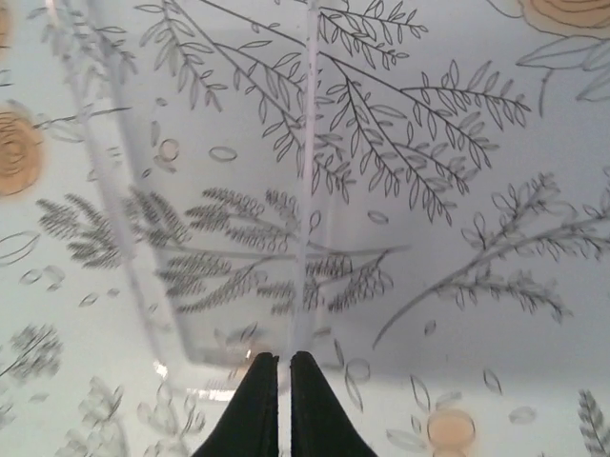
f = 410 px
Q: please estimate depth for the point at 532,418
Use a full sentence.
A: The camera's distance to the point at 532,418 comes out to 4.5 in.
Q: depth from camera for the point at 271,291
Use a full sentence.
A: In this image, the depth of the point at 271,291 is roughly 4.7 in.
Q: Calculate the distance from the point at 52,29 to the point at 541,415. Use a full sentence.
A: The segment joining the point at 52,29 and the point at 541,415 has a length of 7.1 in.
